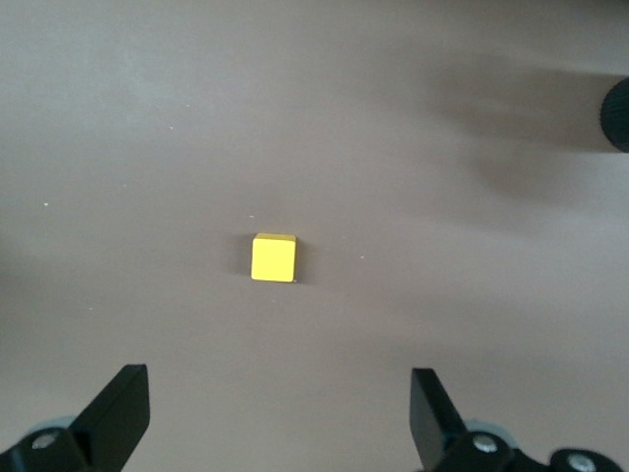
I'm about to grab the block. How wide is it?
It measures about 2.1 inches.
